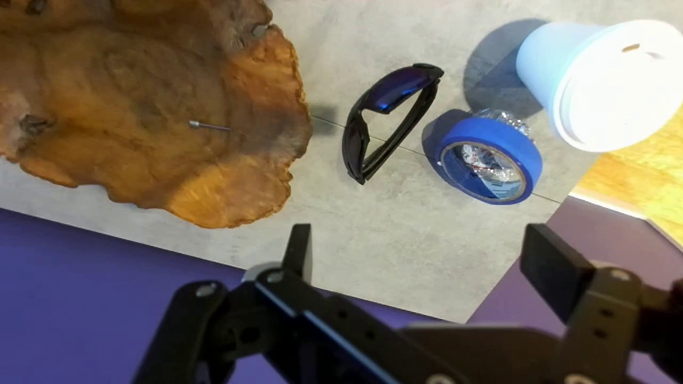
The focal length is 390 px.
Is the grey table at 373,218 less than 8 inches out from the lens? no
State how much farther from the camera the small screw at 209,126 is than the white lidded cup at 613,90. 4 inches
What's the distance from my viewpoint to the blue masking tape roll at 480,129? 13 inches
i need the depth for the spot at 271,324 5 inches
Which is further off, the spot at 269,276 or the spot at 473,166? the spot at 473,166
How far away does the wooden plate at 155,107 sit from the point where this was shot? 14 inches
